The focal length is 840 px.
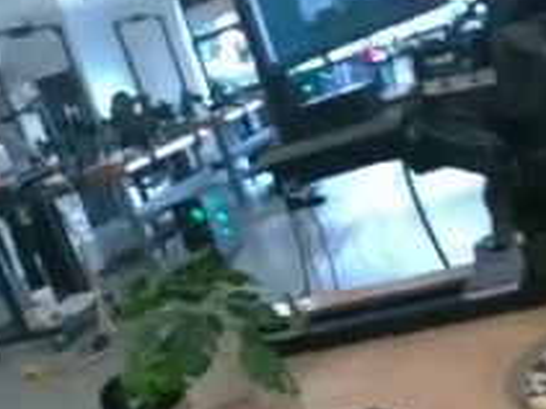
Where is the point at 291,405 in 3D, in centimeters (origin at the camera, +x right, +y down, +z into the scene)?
(1.5, 16.8, 69.0)

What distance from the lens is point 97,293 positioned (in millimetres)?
4209

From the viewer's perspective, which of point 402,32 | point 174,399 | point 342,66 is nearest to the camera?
point 174,399

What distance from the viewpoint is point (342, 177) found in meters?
1.26

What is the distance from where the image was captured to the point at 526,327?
682 millimetres

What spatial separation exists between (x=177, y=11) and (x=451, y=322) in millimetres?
4549

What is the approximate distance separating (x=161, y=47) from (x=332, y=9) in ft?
12.59

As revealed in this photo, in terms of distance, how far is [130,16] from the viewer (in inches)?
197.34

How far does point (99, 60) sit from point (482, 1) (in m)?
4.49

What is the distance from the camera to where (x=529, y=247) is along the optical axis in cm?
73.4

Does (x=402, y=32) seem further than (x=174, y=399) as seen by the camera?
Yes

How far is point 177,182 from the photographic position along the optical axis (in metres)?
4.55

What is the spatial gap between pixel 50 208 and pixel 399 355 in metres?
3.68

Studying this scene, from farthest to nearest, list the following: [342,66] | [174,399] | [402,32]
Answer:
1. [402,32]
2. [342,66]
3. [174,399]

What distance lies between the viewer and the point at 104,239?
438.3cm

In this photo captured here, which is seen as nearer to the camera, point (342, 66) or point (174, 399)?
point (174, 399)

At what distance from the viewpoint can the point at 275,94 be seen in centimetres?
126.7

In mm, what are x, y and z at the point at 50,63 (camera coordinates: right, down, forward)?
(-1271, -795, 4885)

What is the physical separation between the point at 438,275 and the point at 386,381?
20.9 cm

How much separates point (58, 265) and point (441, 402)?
12.429 feet

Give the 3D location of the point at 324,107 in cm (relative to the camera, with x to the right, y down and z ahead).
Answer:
(7.8, -14.4, 129.2)

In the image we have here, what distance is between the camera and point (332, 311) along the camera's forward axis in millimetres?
832
